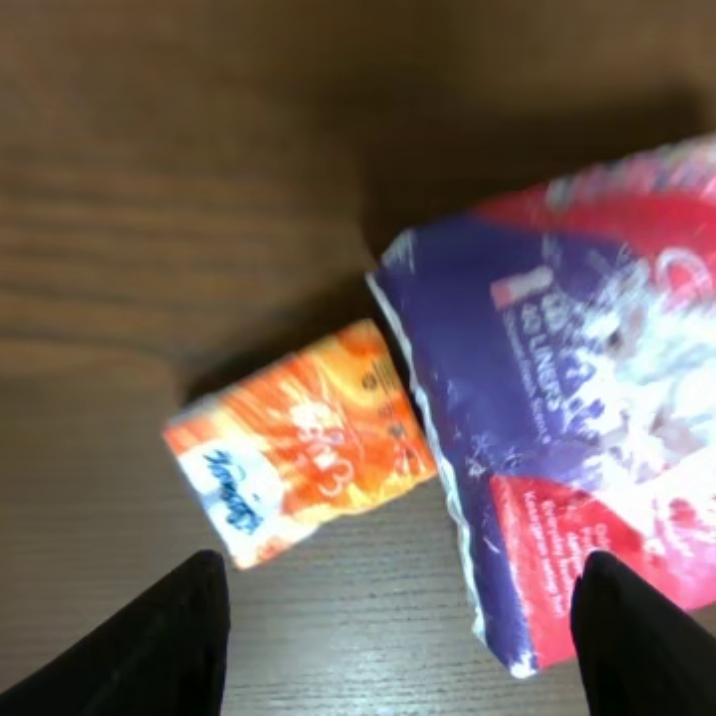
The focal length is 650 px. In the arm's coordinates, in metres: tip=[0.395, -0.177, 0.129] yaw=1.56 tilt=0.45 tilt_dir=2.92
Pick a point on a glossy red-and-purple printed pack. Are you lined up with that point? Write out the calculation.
Glossy red-and-purple printed pack: pixel (603, 307)
Spot straight below the gripper: (360, 463)
Gap right in the image ≈ 0.062 m
Gap up in the image ≈ 0.047 m
Image right, in the arm's axes = (cos(yaw), sin(yaw)) = (cos(1.56), sin(1.56)) = (0.011, 1.000)
Image up, in the arm's axes = (-sin(yaw), cos(yaw)) = (-1.000, 0.011)
Move = gap right × image right + gap up × image up = 0.062 × (0.011, 1.000) + 0.047 × (-1.000, 0.011) = (-0.046, 0.063) m
New position = tip + move = (0.395, -0.177) + (-0.046, 0.063) = (0.349, -0.114) m
Distance to move = √((-0.046)² + 0.063²) = 0.078 m
Lined up (within 0.02 m)? 0.078 ≥ 0.02, so no
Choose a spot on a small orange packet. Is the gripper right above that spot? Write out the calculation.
Small orange packet: pixel (299, 446)
Spot straight below the gripper: (360, 463)
Gap right in the image ≈ -0.018 m
Gap up in the image ≈ 0.006 m
Image right, in the arm's axes = (cos(yaw), sin(yaw)) = (cos(1.56), sin(1.56)) = (0.011, 1.000)
Image up, in the arm's axes = (-sin(yaw), cos(yaw)) = (-1.000, 0.011)
Move = gap right × image right + gap up × image up = -0.018 × (0.011, 1.000) + 0.006 × (-1.000, 0.011) = (-0.006, -0.018) m
New position = tip + move = (0.395, -0.177) + (-0.006, -0.018) = (0.389, -0.195) m
Distance to move = √((-0.006)² + (-0.018)²) = 0.019 m
Lined up (within 0.02 m)? 0.019 < 0.02, so yes
